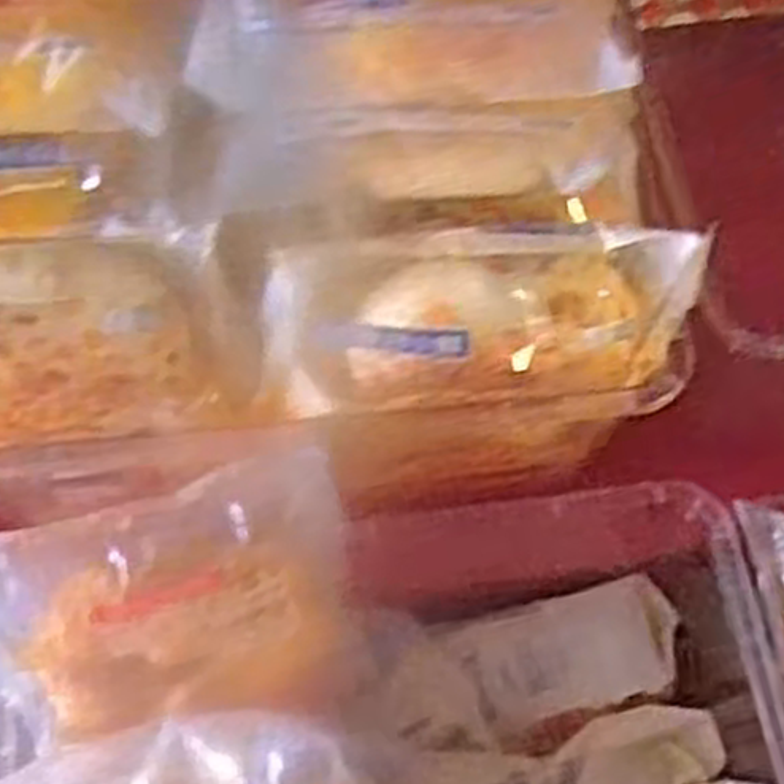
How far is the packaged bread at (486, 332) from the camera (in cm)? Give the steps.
Endpoints: (264, 332), (697, 299)
Actual size: about 14.2 cm
Size in the image = sqrt((697 - 264)^2 + (332 - 299)^2) = 434 px
Focal length: about 1240 px
Depth = focal length * actual size / size in the image = 1240 * 14.2 / 434 = 40.6 cm
